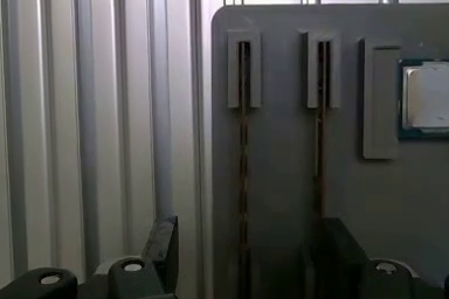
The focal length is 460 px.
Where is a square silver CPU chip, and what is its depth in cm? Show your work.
Position in the image: (437, 96)
Edges: (437, 61), (437, 136)
Size in pixels = 136 - 61 = 75 px
Real size: about 3.5 cm
Distance from the camera = focal length * real size / size in pixels = 460 * 3.5 / 75 = 21.5 cm
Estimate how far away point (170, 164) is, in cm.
24.3
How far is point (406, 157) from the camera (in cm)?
22.8
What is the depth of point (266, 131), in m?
0.231
